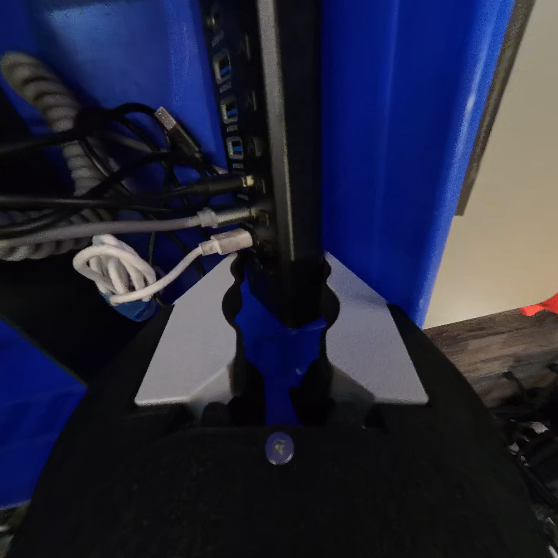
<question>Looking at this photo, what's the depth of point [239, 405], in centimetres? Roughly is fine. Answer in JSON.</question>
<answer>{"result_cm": 12}</answer>
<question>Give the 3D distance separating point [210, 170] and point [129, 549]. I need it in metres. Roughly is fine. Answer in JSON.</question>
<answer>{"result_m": 0.14}</answer>
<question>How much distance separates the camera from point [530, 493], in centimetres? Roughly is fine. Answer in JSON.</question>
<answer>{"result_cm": 187}</answer>
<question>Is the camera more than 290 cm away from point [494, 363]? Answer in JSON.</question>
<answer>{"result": false}</answer>
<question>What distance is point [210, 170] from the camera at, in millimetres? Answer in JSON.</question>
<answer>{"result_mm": 132}</answer>
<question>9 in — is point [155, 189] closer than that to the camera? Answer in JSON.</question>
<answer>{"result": true}</answer>
